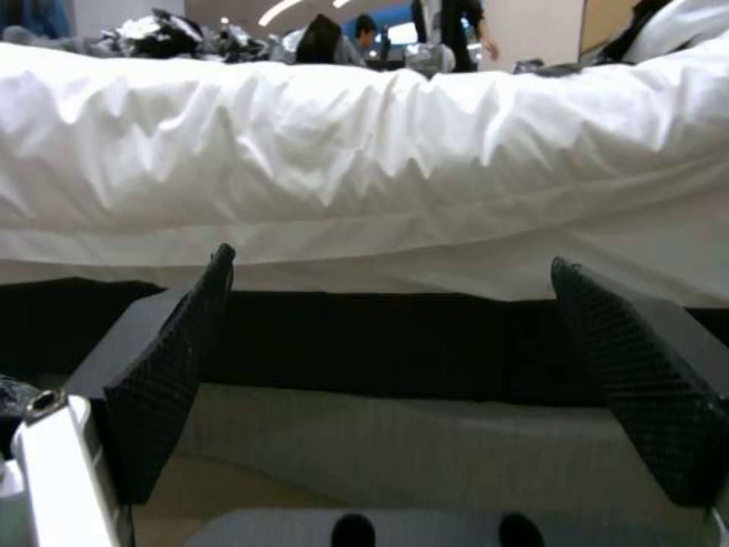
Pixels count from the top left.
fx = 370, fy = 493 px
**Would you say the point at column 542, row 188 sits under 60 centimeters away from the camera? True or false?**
true

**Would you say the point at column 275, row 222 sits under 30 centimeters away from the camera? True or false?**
false

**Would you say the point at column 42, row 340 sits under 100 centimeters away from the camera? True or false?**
true

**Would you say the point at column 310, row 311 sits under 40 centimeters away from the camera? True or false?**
false

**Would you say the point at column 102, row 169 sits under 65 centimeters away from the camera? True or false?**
true

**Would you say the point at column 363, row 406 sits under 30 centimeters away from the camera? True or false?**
false

